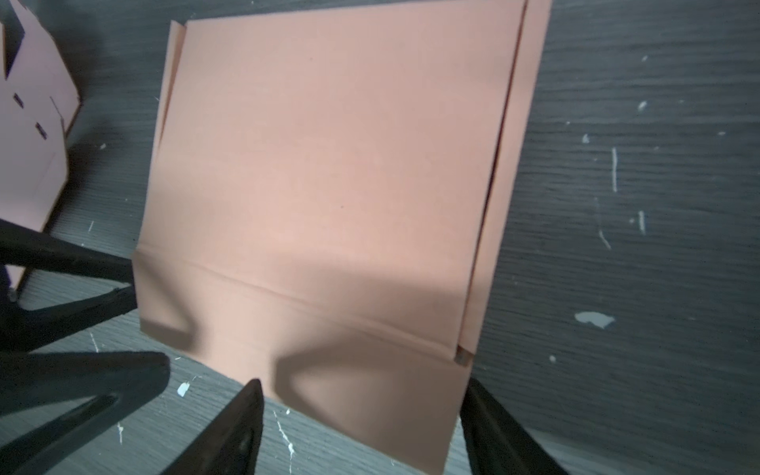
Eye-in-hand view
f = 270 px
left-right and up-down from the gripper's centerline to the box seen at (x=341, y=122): 6 millimetres to the left / 80 millimetres up
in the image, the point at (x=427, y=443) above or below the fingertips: below
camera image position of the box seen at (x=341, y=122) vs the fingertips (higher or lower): higher
